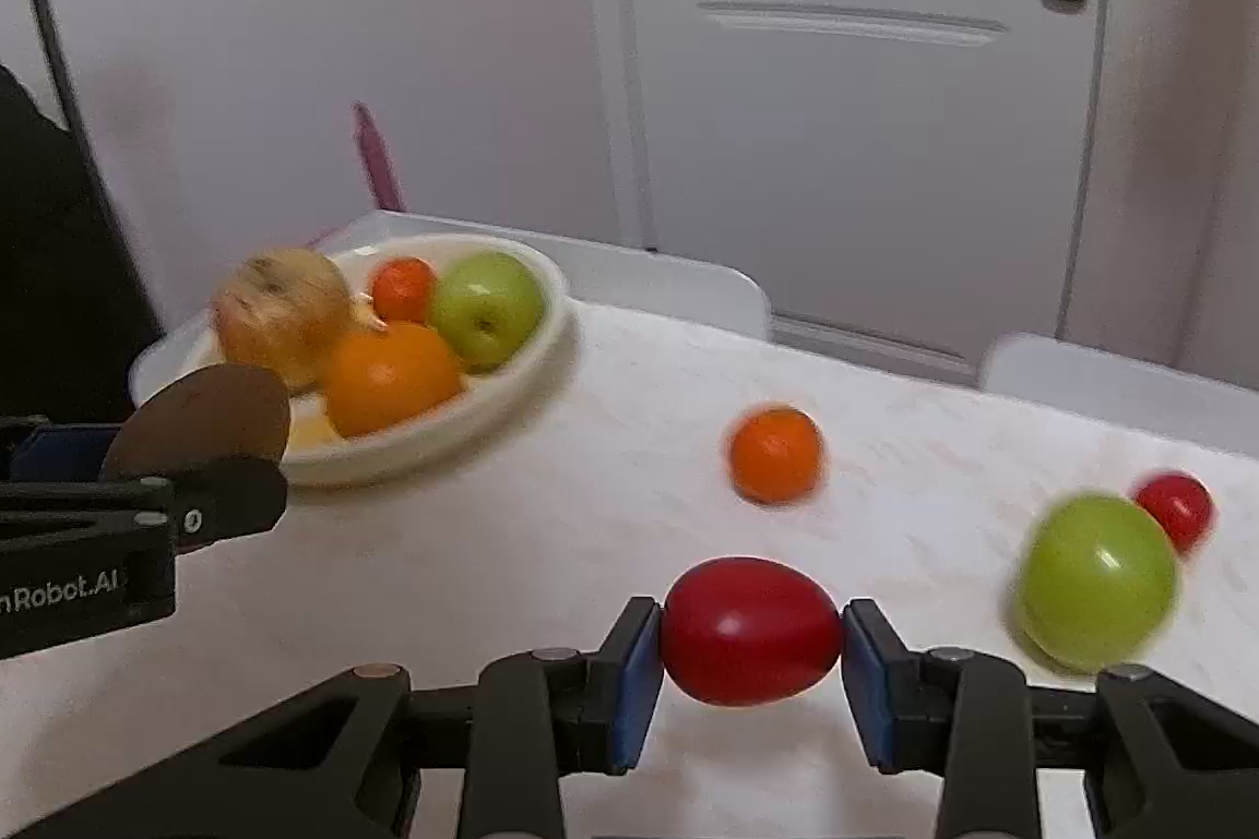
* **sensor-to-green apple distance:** 0.212 meters.
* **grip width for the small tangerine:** 0.037 meters.
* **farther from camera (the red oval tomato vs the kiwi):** The kiwi.
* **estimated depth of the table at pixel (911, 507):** 0.298 meters.
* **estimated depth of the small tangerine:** 0.293 meters.
